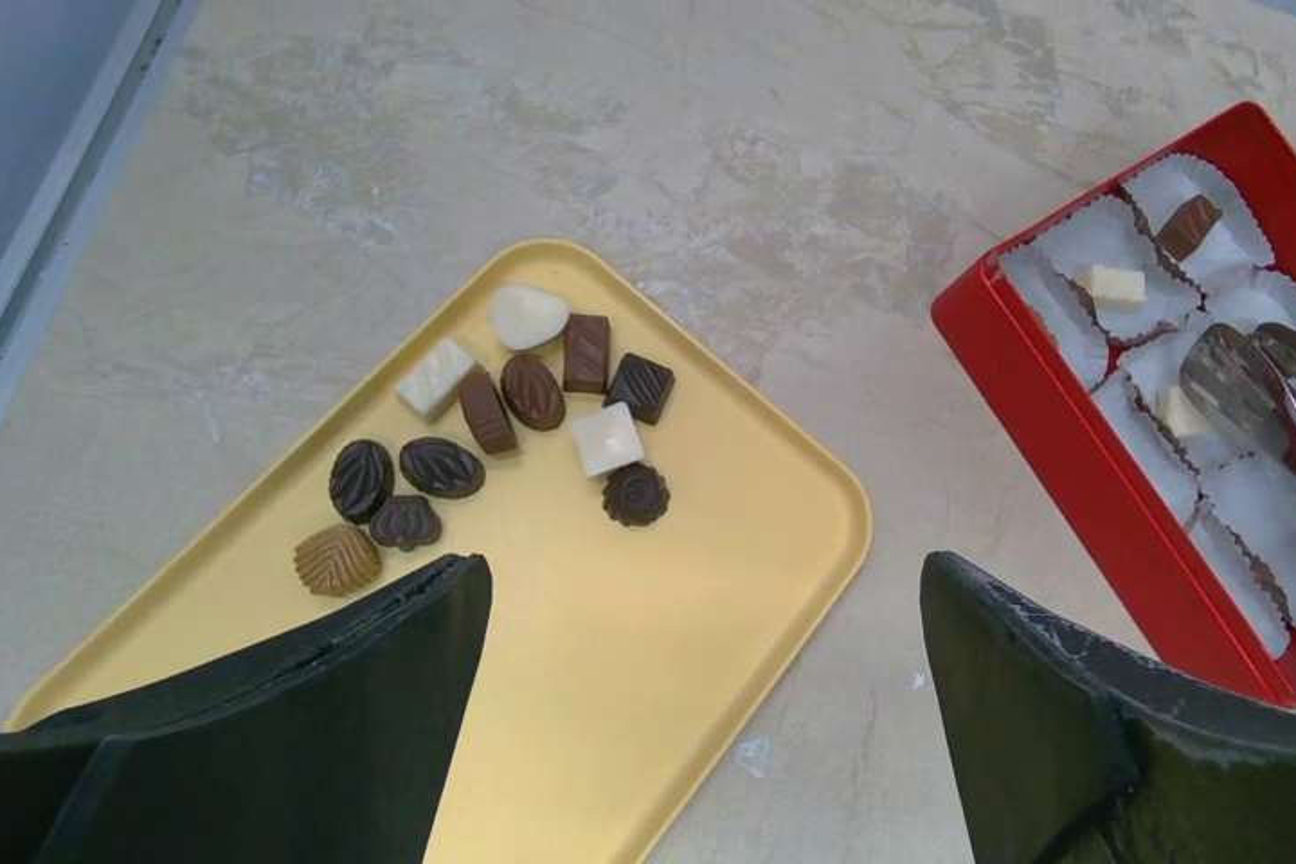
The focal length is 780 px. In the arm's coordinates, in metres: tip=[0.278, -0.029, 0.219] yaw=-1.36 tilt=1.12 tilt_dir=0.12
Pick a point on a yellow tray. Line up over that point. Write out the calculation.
Yellow tray: at (654, 620)
Going straight down, the gripper lands at: (634, 620)
Error right in the picture ≈ 0.008 m
Error up in the picture ≈ 0.000 m
Picture right, in the arm's axes = (cos(yaw), sin(yaw)) = (cos(-1.36), sin(-1.36)) = (0.209, -0.978)
Picture up, in the arm's axes = (-sin(yaw), cos(yaw)) = (0.978, 0.209)
Move = error right × picture right + error up × picture up = 0.008 × (0.209, -0.978) + 0.000 × (0.978, 0.209) = (0.002, -0.008) m
Goal = tip + move = (0.278, -0.029) + (0.002, -0.008) = (0.280, -0.037) m
Length of the move = √(0.002² + (-0.008)²) = 0.008 m
Lined up already (within 0.02 m)? 0.008 < 0.02, so yes
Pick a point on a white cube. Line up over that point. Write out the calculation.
White cube: at (605, 436)
Going straight down, the gripper lands at: (634, 620)
Error right in the picture ≈ -0.017 m
Error up in the picture ≈ 0.077 m
Picture right, in the arm's axes = (cos(yaw), sin(yaw)) = (cos(-1.36), sin(-1.36)) = (0.209, -0.978)
Picture up, in the arm's axes = (-sin(yaw), cos(yaw)) = (0.978, 0.209)
Move = error right × picture right + error up × picture up = -0.017 × (0.209, -0.978) + 0.077 × (0.978, 0.209) = (0.072, 0.033) m
Goal = tip + move = (0.278, -0.029) + (0.072, 0.033) = (0.350, 0.004) m
Length of the move = √(0.072² + 0.033²) = 0.079 m
Lined up already (within 0.02 m)? 0.079 ≥ 0.02, so no
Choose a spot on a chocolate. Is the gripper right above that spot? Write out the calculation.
Chocolate: at (441, 468)
Going straight down, the gripper lands at: (634, 620)
Error right in the picture ≈ -0.084 m
Error up in the picture ≈ 0.060 m
Picture right, in the arm's axes = (cos(yaw), sin(yaw)) = (cos(-1.36), sin(-1.36)) = (0.209, -0.978)
Picture up, in the arm's axes = (-sin(yaw), cos(yaw)) = (0.978, 0.209)
Move = error right × picture right + error up × picture up = -0.084 × (0.209, -0.978) + 0.060 × (0.978, 0.209) = (0.041, 0.095) m
Goal = tip + move = (0.278, -0.029) + (0.041, 0.095) = (0.319, 0.066) m
Length of the move = √(0.041² + 0.095²) = 0.103 m
Lined up (within 0.02 m)? 0.103 ≥ 0.02, so no
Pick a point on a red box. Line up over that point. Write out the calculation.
Red box: at (1172, 594)
Going straight down, the gripper lands at: (634, 620)
Error right in the picture ≈ 0.244 m
Error up in the picture ≈ 0.012 m
Picture right, in the arm's axes = (cos(yaw), sin(yaw)) = (cos(-1.36), sin(-1.36)) = (0.209, -0.978)
Picture up, in the arm's axes = (-sin(yaw), cos(yaw)) = (0.978, 0.209)
Move = error right × picture right + error up × picture up = 0.244 × (0.209, -0.978) + 0.012 × (0.978, 0.209) = (0.063, -0.236) m
Goal = tip + move = (0.278, -0.029) + (0.063, -0.236) = (0.341, -0.265) m
Length of the move = √(0.063² + (-0.236)²) = 0.244 m
Lined up already (within 0.02 m)? 0.244 ≥ 0.02, so no
